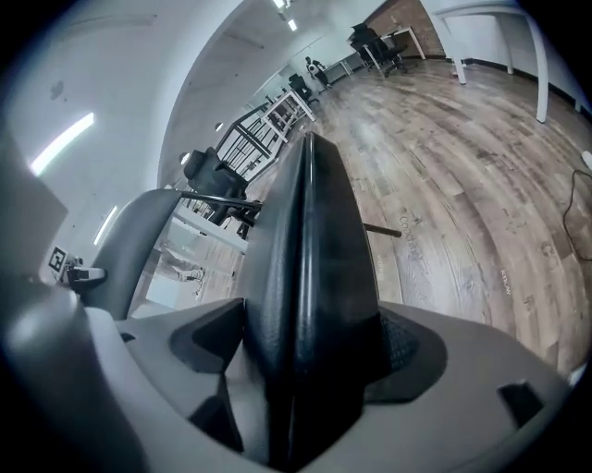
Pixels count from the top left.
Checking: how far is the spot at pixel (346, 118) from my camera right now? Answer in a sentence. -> I'd say 1434 mm.
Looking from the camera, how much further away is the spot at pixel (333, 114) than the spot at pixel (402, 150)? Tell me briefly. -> Something like 1168 mm.
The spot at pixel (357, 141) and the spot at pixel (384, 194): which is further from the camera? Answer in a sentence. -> The spot at pixel (357, 141) is deeper.
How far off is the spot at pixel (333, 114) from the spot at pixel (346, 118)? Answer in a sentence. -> My estimate is 646 mm.
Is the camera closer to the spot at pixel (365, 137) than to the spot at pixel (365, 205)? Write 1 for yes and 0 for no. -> 0
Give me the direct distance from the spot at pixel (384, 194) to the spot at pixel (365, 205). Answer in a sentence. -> It's about 115 mm.
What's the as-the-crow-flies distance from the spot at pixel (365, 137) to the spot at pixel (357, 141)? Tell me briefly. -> Straight line: 82 mm.
